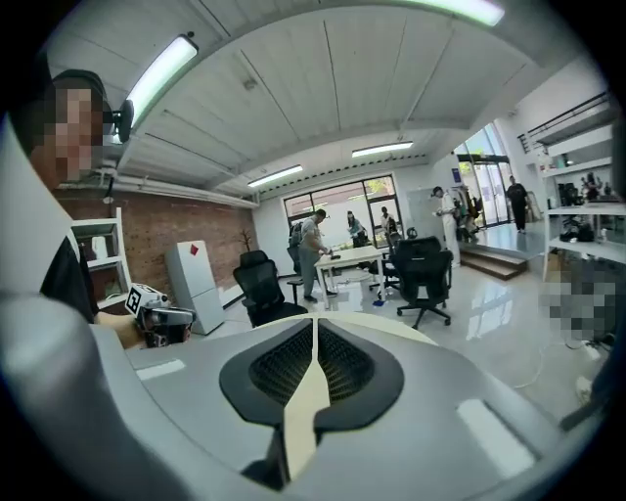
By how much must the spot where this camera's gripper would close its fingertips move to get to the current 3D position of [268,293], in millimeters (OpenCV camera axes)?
(-542, 487, 1572)

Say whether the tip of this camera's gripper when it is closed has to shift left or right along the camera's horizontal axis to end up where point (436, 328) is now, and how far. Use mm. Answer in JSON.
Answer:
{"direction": "right", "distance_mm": 1345}

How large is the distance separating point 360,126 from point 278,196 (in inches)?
128.90

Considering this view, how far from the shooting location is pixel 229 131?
1583 millimetres

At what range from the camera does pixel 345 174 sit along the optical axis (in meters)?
3.981

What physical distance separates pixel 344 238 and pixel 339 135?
2.939 meters

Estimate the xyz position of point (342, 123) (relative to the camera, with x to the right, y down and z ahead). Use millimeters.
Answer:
(467, -2036, 1969)

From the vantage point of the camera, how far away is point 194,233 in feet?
8.517

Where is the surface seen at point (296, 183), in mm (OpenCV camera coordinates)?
(-540, -1997, 4319)

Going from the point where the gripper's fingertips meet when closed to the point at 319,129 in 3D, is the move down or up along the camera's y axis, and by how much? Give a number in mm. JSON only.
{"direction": "up", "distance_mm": 2011}

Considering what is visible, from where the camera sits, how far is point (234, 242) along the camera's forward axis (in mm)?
3806

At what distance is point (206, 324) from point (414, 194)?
5285 millimetres

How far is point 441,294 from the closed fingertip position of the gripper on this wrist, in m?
1.578

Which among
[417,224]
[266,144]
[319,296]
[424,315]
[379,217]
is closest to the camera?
[424,315]

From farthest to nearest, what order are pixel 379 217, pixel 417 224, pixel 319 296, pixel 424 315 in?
1. pixel 379 217
2. pixel 417 224
3. pixel 319 296
4. pixel 424 315

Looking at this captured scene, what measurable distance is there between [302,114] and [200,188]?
111.23 inches

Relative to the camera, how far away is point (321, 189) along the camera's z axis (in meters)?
4.486

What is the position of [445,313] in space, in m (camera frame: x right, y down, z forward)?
(1.450, 0.726, 1.226)

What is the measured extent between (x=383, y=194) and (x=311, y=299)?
372.7cm

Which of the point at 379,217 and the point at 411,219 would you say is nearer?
the point at 411,219

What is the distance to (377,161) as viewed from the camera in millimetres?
3704

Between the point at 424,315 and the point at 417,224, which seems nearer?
the point at 424,315

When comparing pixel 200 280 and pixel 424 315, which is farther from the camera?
pixel 200 280

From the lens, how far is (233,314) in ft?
8.690

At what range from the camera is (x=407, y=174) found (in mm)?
3657

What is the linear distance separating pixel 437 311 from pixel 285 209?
4.628 metres

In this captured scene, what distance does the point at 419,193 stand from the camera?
326.7cm
